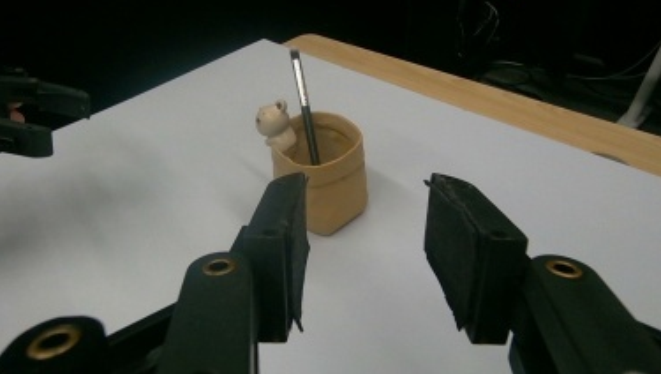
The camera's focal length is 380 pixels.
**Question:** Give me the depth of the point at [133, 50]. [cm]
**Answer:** ~70.2cm

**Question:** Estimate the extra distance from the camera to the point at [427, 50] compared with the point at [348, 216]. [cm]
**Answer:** ~126.3cm

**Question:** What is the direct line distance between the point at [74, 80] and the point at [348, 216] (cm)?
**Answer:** ~59.3cm

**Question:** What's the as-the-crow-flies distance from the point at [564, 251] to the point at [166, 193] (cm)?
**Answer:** ~36.5cm

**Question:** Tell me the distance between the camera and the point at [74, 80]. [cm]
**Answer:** ~65.1cm

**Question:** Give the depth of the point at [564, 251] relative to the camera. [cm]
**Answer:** ~28.6cm

